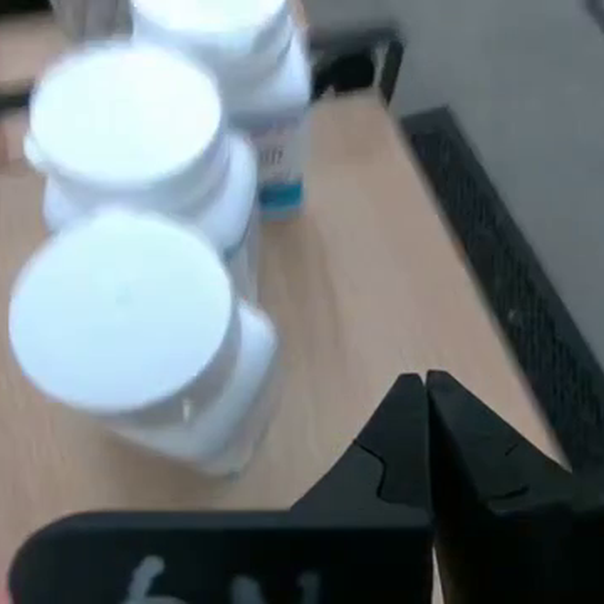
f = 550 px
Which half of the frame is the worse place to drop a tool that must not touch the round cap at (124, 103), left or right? Left.
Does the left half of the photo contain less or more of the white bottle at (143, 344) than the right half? More.
